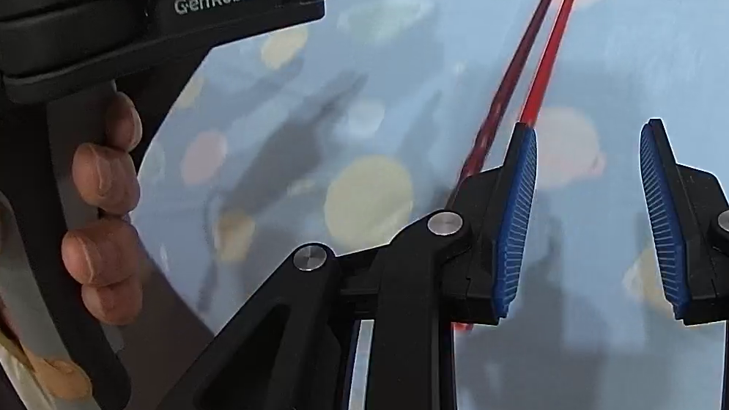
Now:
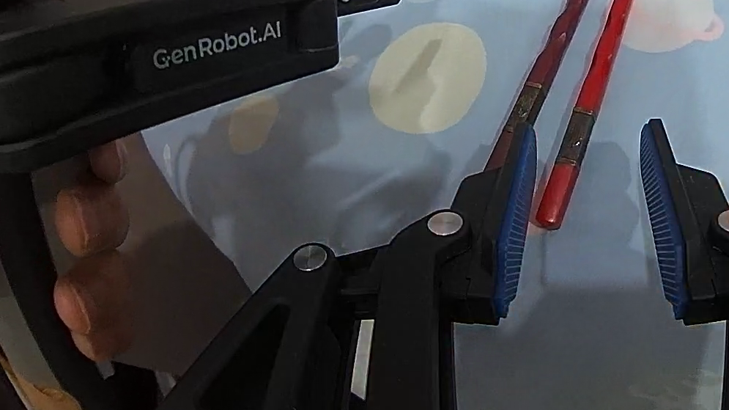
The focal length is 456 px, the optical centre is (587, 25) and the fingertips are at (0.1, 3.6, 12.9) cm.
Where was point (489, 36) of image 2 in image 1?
[415, 172]
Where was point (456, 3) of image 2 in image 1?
[388, 138]
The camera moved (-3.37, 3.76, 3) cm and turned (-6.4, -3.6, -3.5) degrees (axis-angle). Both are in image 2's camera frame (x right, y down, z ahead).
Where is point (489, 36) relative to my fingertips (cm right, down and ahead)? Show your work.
Match in image 1: (415, 172)
Lens distortion: too large to triangulate
Depth ≈ 17.9 cm
Right of the camera = (x − centre x) × depth / focal length = (489 − 587) × 17.9 / 456 = -3.8 cm
Down from the camera = (y − centre y) × depth / focal length = (36 − 25) × 17.9 / 456 = 0.4 cm
From the fingertips = (right, down, depth) − fingertips = (-3.8, 0.4, 17.9) − (0.1, 3.6, 12.9) = (-3.9, -3.2, 5.0) cm
Between the fingers? no
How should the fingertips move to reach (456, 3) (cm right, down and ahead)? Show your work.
Match in image 1: (388, 138)
Lens distortion: too large to triangulate
Depth ≈ 19.3 cm
Right of the camera ≈ -5.8 cm
Down from the camera ≈ -1.0 cm
From the fingertips = (right, down, depth) − fingertips = (-5.8, -1.0, 19.3) − (0.1, 3.6, 12.9) = (-5.9, -4.6, 6.4) cm
Between the fingers? no
